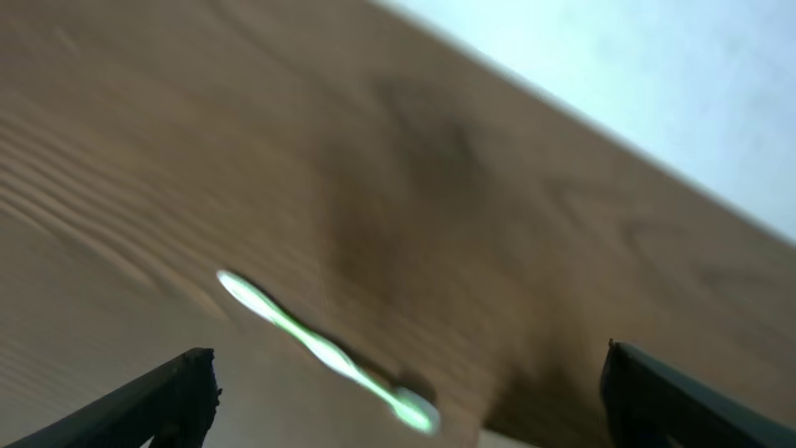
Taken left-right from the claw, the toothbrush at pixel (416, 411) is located 0.4 in right.
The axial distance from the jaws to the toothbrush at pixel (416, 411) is 5.1 in.
